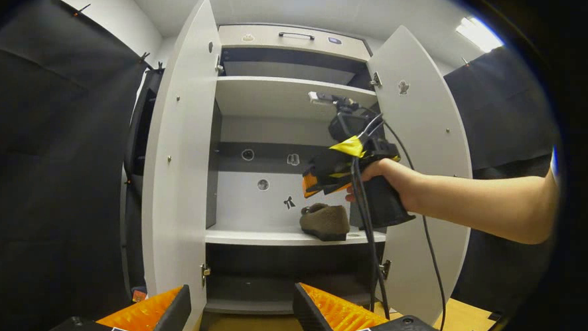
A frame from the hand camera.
(1) distance camera the spot at pixel (x=137, y=201)
(in mm)
Solution: approx. 796 mm
(2) distance camera the spot at pixel (x=119, y=94)
(in mm)
Solution: approx. 761 mm
(3) distance camera the spot at pixel (x=355, y=277)
(in mm)
Solution: approx. 637 mm
(4) distance camera the spot at pixel (x=405, y=205)
(in mm)
Solution: approx. 235 mm
(5) distance camera the spot at pixel (x=265, y=290)
(in mm)
Solution: approx. 509 mm
(6) distance camera the spot at pixel (x=157, y=190)
(in mm)
Solution: approx. 202 mm
